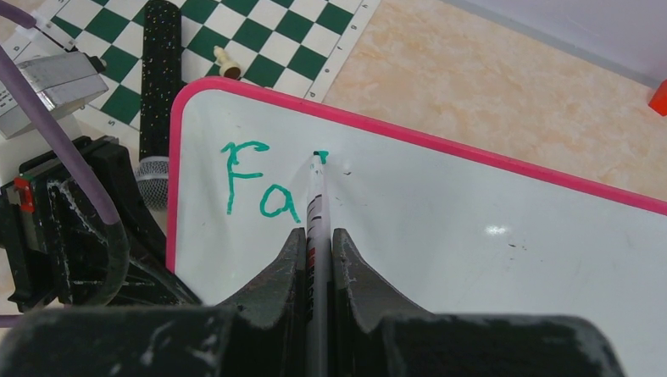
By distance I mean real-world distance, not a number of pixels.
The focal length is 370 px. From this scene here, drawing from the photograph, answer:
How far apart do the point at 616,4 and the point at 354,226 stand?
0.46m

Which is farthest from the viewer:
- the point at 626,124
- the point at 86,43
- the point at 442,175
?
the point at 626,124

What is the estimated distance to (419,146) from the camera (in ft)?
0.60

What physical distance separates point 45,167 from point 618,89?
617 mm

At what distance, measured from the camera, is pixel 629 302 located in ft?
0.69

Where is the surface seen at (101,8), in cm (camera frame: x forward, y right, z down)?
(42.4, -27.3, -21.2)

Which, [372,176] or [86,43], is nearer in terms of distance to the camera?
[372,176]

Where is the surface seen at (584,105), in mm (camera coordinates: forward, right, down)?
(466, 323, -107)

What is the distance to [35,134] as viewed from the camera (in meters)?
0.19

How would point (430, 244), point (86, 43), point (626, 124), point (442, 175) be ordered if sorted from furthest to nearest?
point (626, 124) > point (86, 43) > point (430, 244) > point (442, 175)

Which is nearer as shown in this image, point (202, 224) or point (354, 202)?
point (354, 202)

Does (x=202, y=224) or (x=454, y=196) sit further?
(x=202, y=224)

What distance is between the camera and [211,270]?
239 millimetres

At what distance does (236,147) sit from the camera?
7.65 inches

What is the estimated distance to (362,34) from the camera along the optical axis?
456mm

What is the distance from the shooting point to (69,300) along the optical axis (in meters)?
0.23

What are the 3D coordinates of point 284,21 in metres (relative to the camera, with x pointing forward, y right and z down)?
(0.447, -0.060, -0.205)

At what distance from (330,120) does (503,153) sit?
325 millimetres

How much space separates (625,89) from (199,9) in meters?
0.56

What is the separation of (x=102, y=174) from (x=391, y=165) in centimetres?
17.7

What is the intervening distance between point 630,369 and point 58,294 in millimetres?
370

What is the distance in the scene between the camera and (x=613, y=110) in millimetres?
470

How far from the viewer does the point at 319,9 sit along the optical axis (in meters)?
0.46
